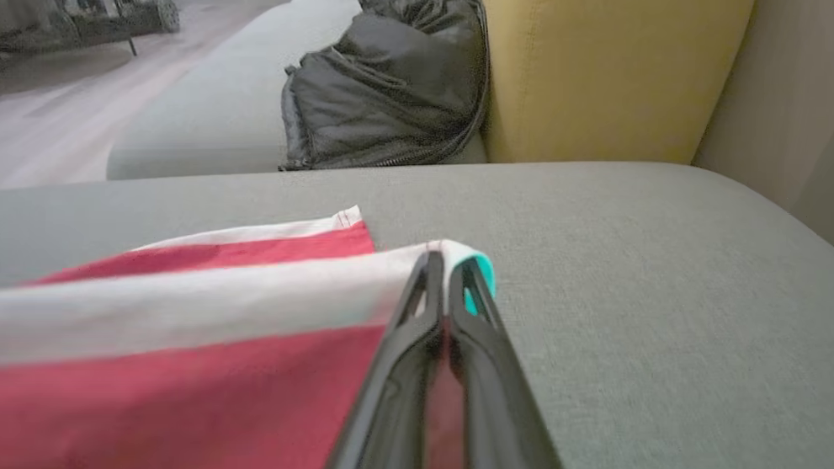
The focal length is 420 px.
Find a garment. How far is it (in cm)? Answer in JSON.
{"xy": [385, 93], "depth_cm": 56.2}
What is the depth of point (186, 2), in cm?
322.0
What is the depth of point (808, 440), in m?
0.214
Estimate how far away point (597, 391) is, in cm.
23.4
